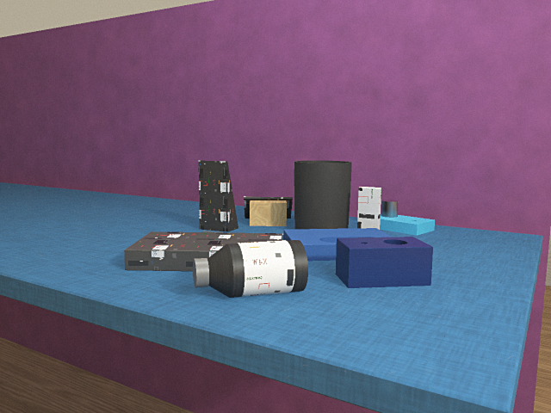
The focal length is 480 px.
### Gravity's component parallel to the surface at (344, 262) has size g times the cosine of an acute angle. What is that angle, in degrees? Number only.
0

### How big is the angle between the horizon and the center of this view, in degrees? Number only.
8

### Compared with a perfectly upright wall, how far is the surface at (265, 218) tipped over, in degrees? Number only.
0

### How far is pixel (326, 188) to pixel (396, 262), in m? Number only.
0.280

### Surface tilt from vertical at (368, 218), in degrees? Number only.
0

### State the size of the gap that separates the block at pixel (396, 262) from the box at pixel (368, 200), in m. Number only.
0.189

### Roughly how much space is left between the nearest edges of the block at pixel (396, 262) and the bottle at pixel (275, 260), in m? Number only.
0.057

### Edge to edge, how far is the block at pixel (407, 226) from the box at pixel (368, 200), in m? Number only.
0.075

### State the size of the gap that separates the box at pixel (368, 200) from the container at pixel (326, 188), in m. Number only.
0.024

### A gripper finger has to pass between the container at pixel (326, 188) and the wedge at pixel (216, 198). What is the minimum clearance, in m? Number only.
0.107

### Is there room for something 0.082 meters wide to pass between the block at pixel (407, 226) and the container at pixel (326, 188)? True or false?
False

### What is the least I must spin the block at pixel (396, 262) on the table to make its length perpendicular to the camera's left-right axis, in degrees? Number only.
82

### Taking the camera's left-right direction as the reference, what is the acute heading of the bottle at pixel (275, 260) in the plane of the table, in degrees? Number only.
17

